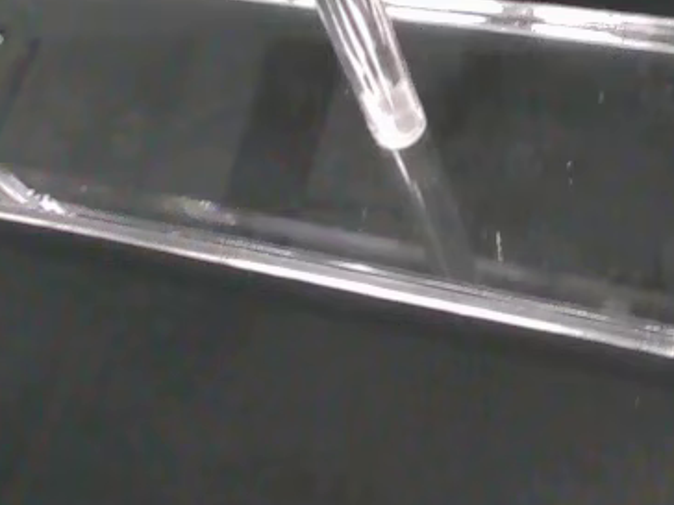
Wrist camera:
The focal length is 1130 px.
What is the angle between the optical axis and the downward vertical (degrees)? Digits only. 30
